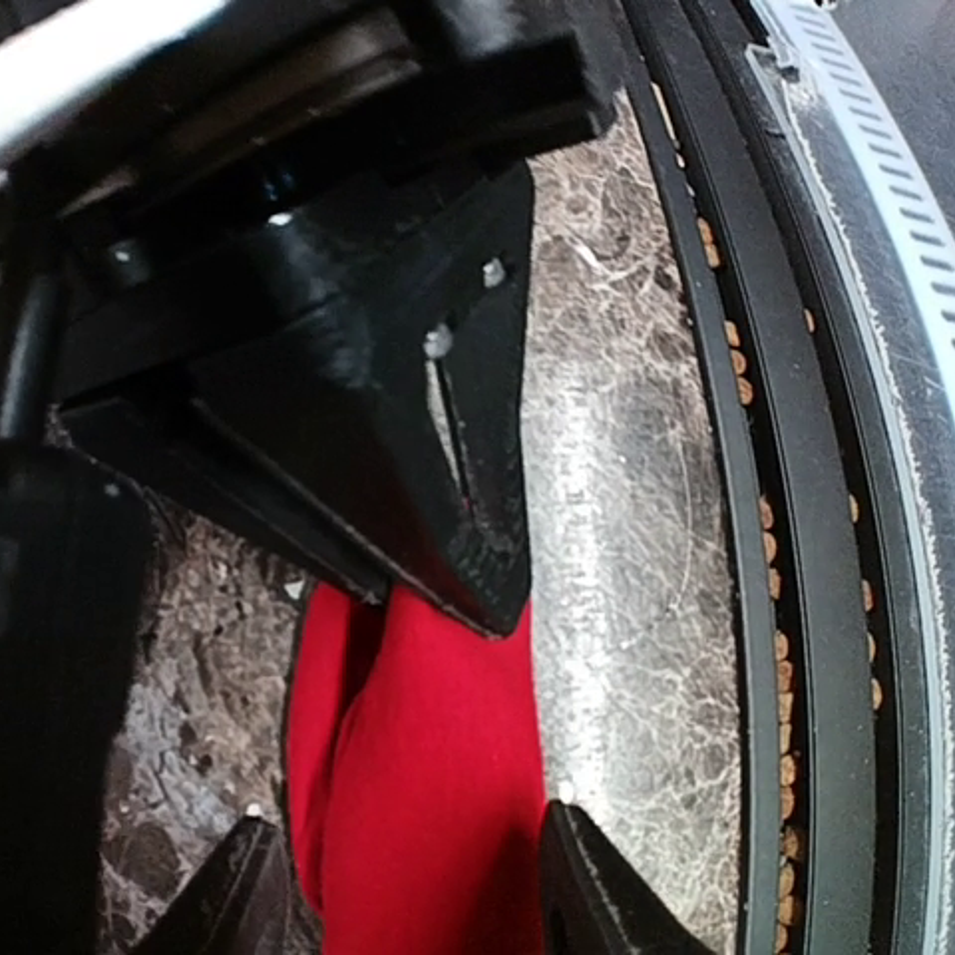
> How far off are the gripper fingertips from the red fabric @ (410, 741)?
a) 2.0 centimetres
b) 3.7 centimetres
a)
